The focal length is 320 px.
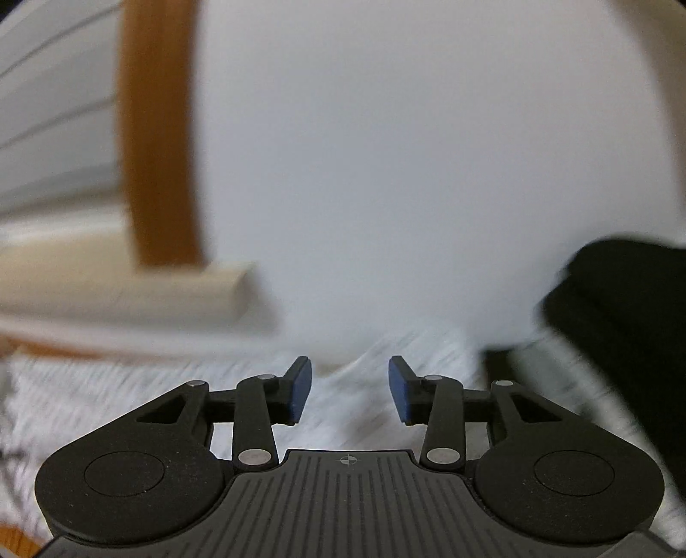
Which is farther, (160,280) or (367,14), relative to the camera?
(160,280)

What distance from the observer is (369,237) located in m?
0.25

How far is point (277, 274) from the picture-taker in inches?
10.28

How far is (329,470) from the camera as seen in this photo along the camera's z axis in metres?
0.05

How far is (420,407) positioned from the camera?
9.1 cm

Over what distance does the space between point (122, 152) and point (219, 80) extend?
9.2 cm

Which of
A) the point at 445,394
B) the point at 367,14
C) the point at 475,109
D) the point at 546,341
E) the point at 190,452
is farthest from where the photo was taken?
the point at 546,341

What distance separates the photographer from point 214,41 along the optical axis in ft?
0.55

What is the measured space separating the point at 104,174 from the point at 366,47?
30.4 cm

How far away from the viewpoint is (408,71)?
19.0cm

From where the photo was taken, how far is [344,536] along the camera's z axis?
0.118ft

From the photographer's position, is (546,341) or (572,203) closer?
(572,203)

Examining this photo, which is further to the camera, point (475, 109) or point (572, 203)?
point (572, 203)

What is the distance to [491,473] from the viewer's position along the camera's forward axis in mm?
48

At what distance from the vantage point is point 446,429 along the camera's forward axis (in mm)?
67

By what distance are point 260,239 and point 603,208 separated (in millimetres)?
327

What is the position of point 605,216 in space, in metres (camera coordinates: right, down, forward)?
(0.262, -0.066, 0.246)

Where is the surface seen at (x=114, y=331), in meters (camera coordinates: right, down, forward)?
(-0.255, 0.054, 0.282)

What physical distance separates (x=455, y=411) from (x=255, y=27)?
9.76 inches

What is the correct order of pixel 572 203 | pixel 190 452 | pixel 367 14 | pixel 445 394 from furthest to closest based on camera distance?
pixel 572 203
pixel 367 14
pixel 445 394
pixel 190 452

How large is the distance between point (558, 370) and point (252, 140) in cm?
34.3

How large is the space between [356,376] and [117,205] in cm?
33.9

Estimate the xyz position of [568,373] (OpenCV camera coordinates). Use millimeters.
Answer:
(219, 92, 257)
